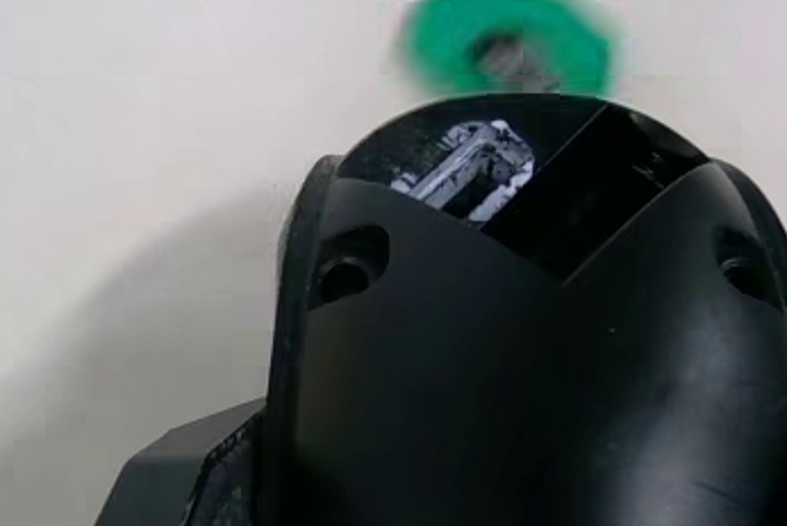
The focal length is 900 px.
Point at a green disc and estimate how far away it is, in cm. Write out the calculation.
Pixel: (487, 33)
Endpoints: (406, 32), (608, 36)
Apparent size = sqrt((608 - 406)^2 + (36 - 32)^2) = 202 px
Physical size: about 4.9 cm
Depth = focal length * physical size / apparent size = 900 * 4.9 / 202 = 21.8 cm
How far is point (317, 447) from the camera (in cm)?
8.4
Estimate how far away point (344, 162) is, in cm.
10.3
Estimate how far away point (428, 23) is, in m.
0.21
